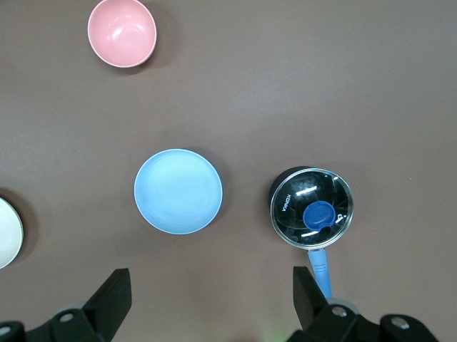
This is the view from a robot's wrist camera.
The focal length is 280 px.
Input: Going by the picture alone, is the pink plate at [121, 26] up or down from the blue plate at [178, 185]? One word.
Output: Up
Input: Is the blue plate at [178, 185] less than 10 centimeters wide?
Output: No
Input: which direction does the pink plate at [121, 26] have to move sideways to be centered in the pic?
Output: Right
